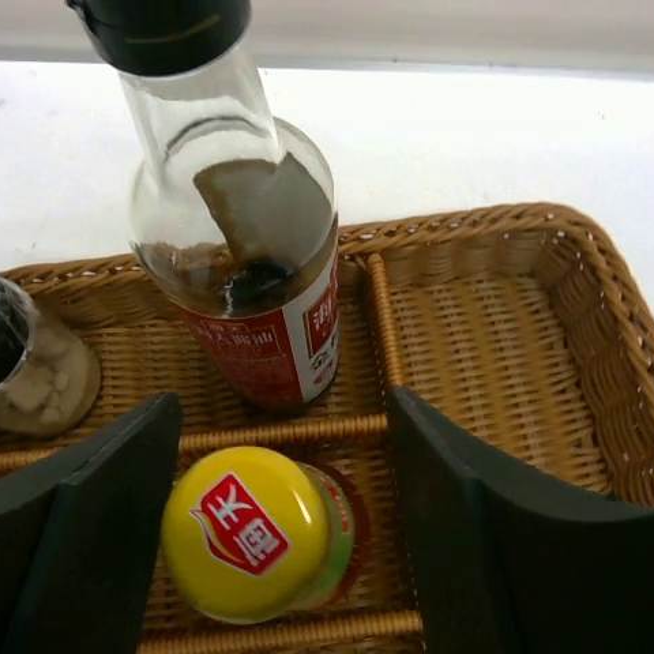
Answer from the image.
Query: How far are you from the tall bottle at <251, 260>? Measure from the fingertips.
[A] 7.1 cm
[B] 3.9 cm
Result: B
